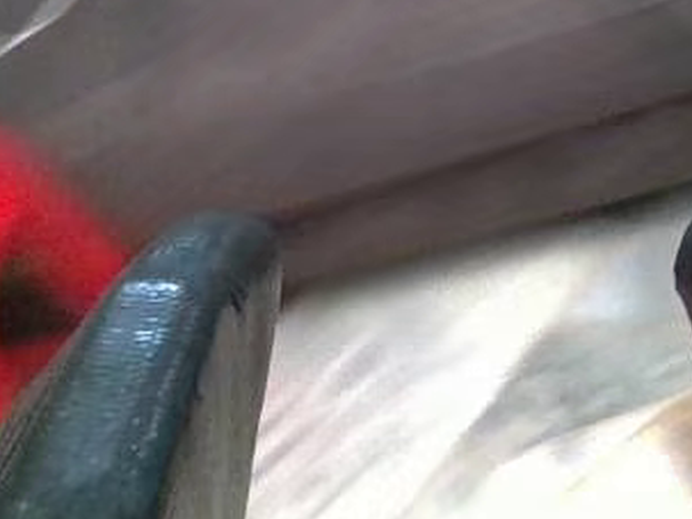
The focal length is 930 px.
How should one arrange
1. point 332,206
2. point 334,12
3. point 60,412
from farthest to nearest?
point 332,206 → point 334,12 → point 60,412

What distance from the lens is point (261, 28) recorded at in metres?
0.760

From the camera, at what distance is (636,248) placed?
930mm

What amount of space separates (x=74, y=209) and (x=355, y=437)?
1.093ft

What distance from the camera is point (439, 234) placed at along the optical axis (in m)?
0.898

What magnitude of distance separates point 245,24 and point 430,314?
1.192ft

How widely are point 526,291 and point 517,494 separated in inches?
8.54

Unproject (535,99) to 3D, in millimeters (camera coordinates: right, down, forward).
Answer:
(159, -135, 765)

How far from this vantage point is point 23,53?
0.790 metres

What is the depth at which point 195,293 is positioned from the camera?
0.077 m

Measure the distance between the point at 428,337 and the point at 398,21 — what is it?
342 millimetres

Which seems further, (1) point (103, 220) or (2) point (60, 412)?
(1) point (103, 220)

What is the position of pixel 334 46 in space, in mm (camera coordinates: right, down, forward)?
(-9, -174, 751)

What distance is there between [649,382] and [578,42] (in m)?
0.317

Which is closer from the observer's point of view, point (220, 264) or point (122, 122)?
point (220, 264)

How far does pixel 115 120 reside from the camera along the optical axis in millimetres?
782

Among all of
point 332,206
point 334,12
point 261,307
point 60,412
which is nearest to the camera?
point 60,412

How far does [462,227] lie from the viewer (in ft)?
2.926

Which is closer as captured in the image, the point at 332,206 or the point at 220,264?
the point at 220,264

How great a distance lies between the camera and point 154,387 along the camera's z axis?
2.57 inches

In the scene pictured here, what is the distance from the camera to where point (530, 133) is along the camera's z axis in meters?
0.794

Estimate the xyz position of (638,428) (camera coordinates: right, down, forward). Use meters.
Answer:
(0.257, 0.148, 0.811)

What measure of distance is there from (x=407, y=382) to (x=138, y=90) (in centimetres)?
37.8
